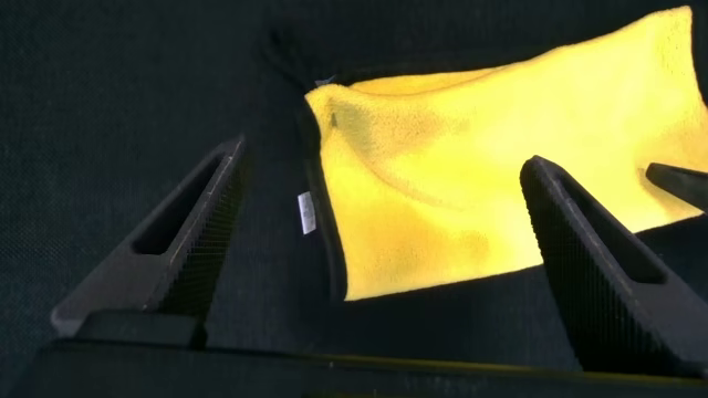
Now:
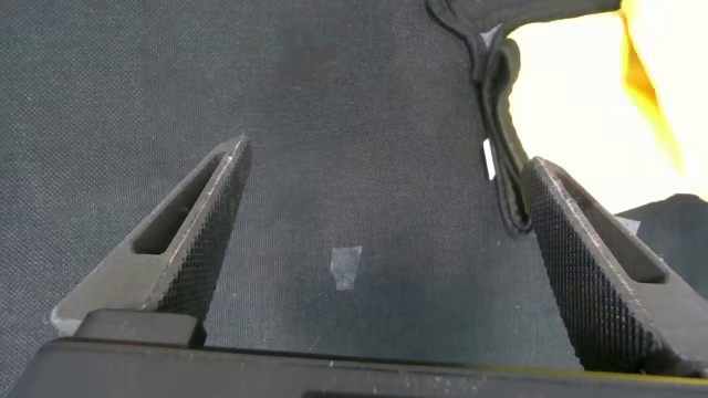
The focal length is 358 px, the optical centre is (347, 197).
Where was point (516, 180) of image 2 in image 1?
hidden
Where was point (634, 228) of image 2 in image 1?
hidden
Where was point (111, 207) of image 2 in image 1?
[123, 206]
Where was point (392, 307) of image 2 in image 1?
[390, 308]
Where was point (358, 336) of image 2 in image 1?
[358, 335]
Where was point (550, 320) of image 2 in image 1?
[544, 323]
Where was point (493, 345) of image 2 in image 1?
[489, 346]
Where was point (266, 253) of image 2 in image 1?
[270, 253]
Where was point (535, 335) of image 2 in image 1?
[530, 338]
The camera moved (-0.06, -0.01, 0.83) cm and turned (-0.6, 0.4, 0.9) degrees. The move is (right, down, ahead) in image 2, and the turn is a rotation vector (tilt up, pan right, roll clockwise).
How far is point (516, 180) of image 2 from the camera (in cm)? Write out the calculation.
Match in image 1: hidden, so can't triangulate
Estimated depth ≈ 23.3 cm
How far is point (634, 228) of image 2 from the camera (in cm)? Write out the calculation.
Match in image 1: hidden, so can't triangulate
Estimated depth ≈ 25.4 cm
